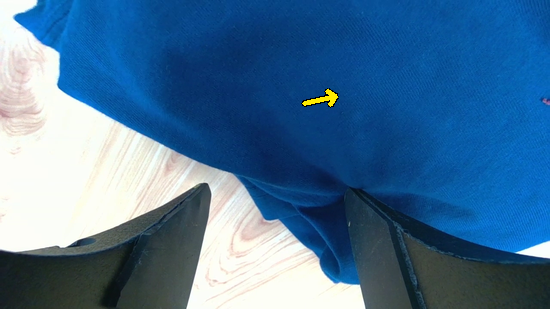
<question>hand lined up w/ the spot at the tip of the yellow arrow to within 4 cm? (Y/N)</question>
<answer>N.</answer>
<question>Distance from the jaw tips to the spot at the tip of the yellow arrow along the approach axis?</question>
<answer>About 2.4 cm.</answer>
